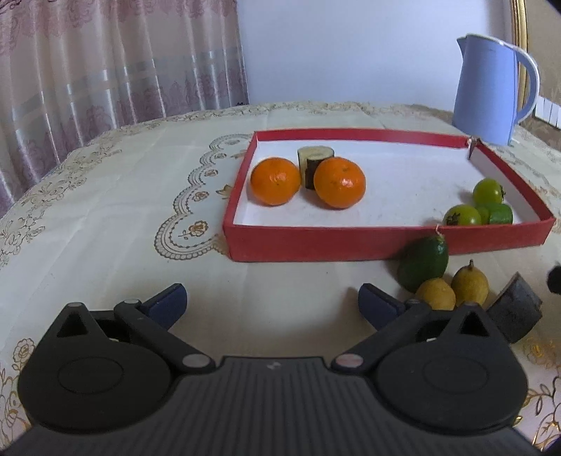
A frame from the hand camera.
the orange located at (339, 182) width, estimated	1.8 inches
